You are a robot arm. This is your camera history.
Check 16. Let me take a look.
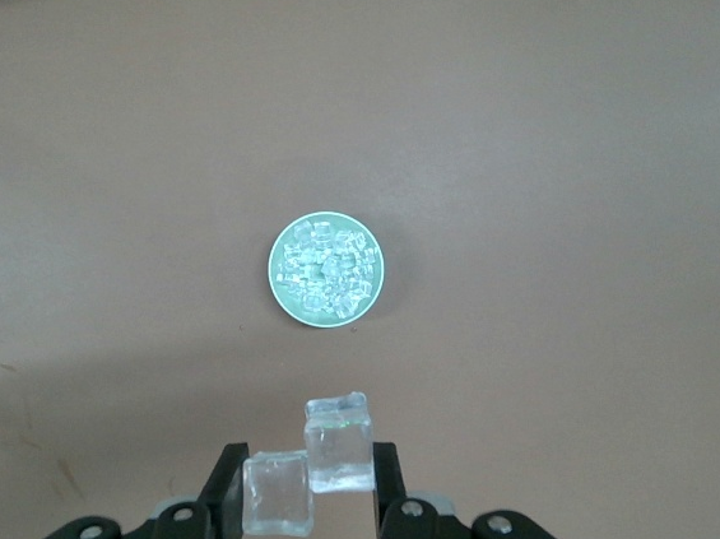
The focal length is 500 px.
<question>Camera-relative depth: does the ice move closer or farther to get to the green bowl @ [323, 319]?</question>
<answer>farther</answer>
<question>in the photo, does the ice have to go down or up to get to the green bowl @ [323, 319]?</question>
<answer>up</answer>
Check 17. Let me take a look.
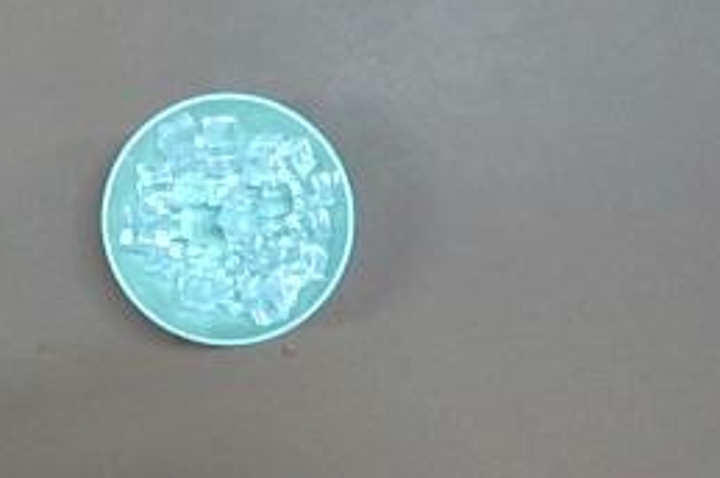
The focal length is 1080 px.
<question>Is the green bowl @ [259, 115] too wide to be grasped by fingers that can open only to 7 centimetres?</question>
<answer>yes</answer>
